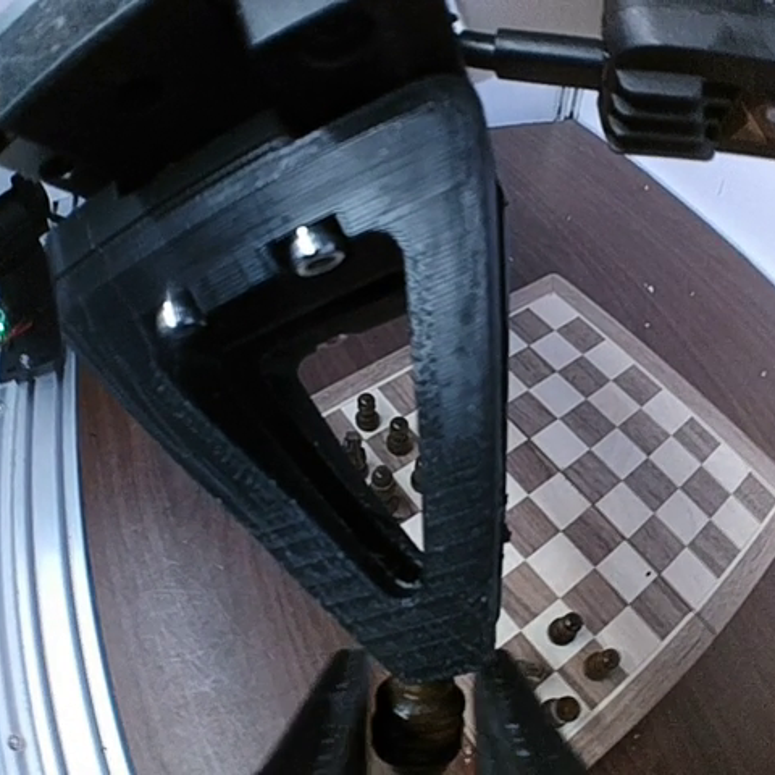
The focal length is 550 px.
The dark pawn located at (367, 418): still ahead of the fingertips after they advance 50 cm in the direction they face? No
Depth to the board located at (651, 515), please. 31.9 cm
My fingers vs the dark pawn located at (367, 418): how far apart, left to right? Left: 3.2 cm
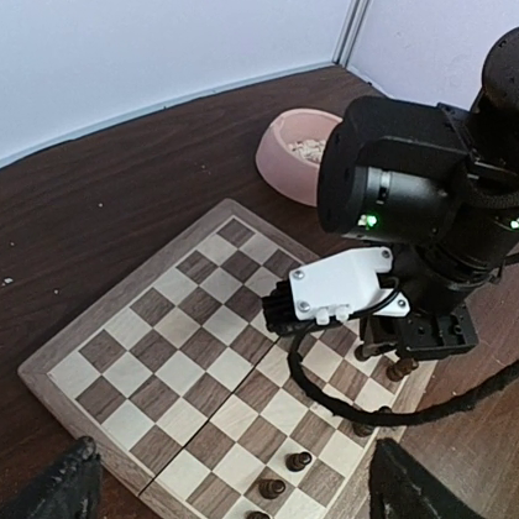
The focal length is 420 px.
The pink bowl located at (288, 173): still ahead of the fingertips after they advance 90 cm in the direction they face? No
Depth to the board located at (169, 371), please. 33.0 cm
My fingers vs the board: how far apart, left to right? Left: 5.4 cm
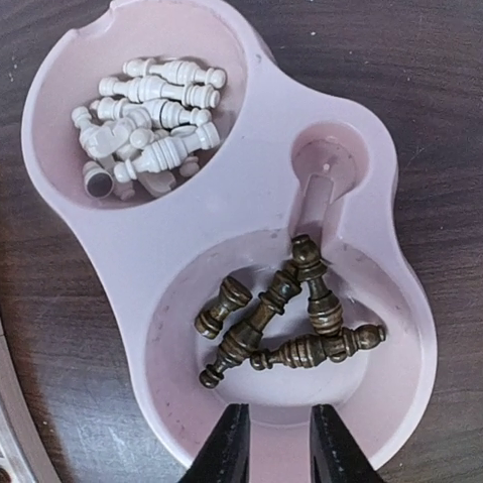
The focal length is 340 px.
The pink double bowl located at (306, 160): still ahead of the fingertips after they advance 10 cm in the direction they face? No
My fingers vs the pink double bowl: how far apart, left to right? Right: 1.2 cm
